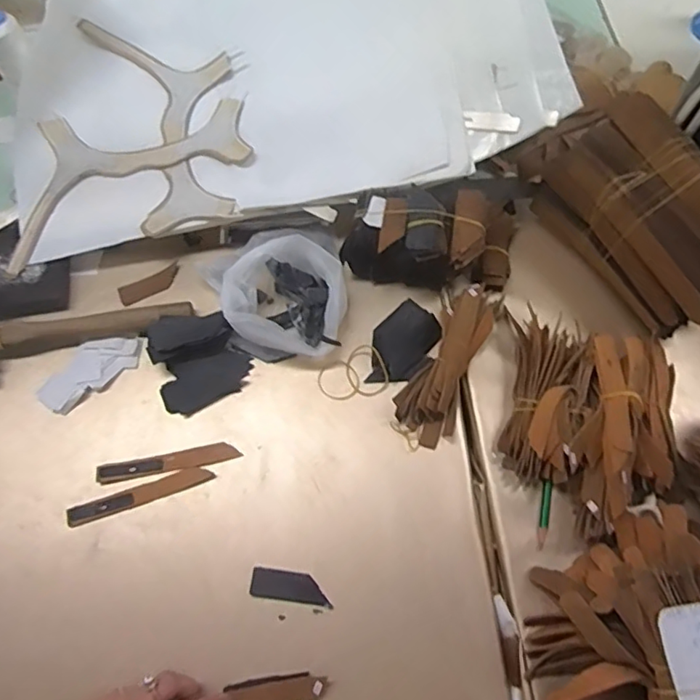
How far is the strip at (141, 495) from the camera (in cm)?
49.9
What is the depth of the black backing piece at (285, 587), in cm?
46.7
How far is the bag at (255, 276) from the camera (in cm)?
54.8
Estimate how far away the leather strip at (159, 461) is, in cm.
50.9
